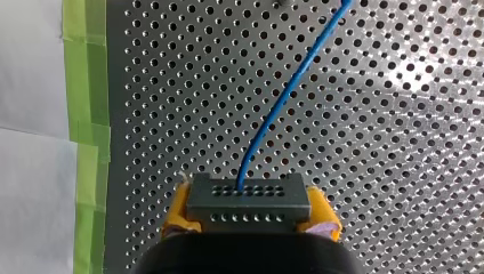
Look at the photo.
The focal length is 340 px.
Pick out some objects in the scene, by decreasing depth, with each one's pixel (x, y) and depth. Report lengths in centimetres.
1. white paper sheet: [38, 174], 44.2 cm
2. white paper sheet: [32, 75], 40.5 cm
3. green tape: [83, 22], 38.4 cm

